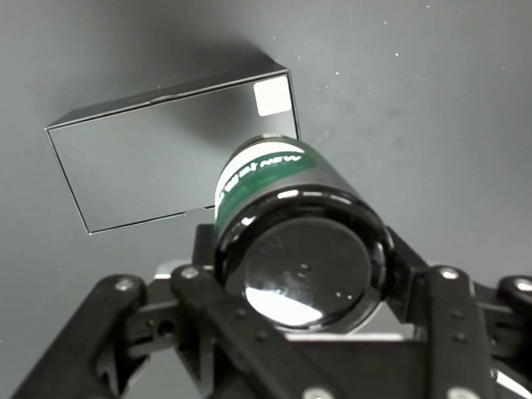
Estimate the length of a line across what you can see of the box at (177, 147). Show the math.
Real size ≈ 19.8 cm
Edges: (67, 182), (295, 112)
Apparent size = sqrt((295 - 67)^2 + (182 - 112)^2) = 239 px
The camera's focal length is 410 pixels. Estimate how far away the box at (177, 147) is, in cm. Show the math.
Depth = focal length * real size / apparent size = 410 * 19.8 / 239 = 34.0 cm
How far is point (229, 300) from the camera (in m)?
0.101
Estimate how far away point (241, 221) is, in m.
0.139
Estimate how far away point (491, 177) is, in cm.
43.6
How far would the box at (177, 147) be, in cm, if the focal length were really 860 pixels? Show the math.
Depth = focal length * real size / apparent size = 860 * 19.8 / 239 = 71.2 cm
